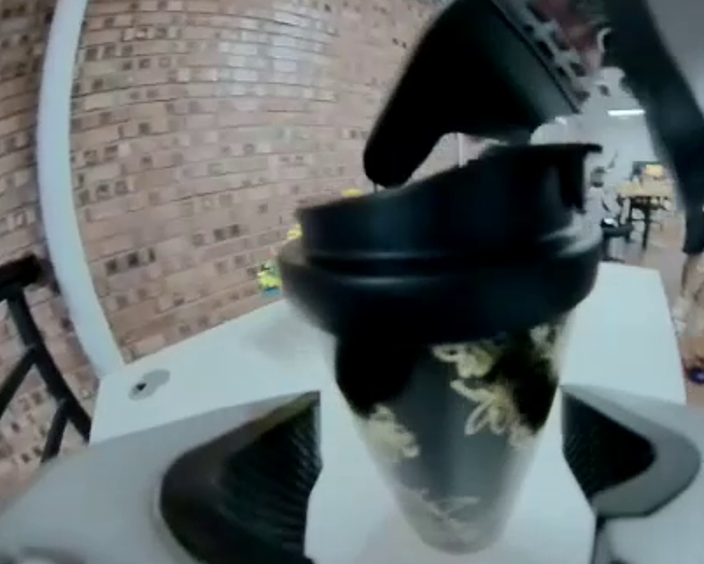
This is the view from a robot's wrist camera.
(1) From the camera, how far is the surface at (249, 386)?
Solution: Roughly 30.9 cm from the viewpoint.
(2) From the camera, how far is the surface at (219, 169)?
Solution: Roughly 94.5 cm from the viewpoint.
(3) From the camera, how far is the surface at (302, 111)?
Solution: Roughly 105.1 cm from the viewpoint.
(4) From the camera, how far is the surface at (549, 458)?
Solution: Roughly 14.1 cm from the viewpoint.
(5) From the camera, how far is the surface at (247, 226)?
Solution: Roughly 105.8 cm from the viewpoint.
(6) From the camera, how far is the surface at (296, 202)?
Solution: Roughly 114.7 cm from the viewpoint.
